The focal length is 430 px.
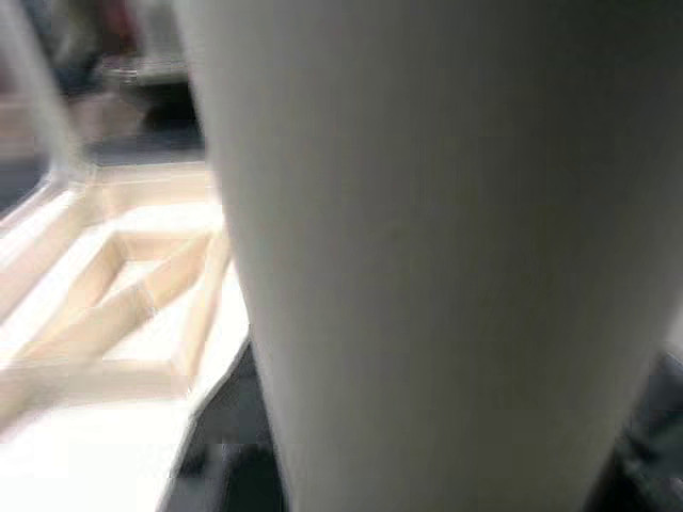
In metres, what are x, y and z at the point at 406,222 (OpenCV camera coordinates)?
(0.006, -0.003, 0.042)

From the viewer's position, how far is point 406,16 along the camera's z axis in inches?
1.32

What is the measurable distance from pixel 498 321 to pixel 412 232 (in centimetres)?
1.4

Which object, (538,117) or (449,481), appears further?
(449,481)

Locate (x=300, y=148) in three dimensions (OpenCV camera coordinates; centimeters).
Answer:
(-0.4, -1.0, 4.1)

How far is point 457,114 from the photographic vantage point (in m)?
0.04

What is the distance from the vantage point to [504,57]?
3.4cm

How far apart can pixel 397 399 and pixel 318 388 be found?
0.01m

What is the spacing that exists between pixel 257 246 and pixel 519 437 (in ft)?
0.14

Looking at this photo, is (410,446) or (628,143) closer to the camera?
(628,143)

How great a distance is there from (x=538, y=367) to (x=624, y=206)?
20mm

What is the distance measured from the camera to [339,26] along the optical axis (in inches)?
1.38

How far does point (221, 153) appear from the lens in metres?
0.05

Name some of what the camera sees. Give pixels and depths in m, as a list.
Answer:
- leg [427, 256]: 0.044 m

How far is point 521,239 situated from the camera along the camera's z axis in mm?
41

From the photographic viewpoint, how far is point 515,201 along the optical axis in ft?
0.13

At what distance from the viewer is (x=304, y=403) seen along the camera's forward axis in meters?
0.06
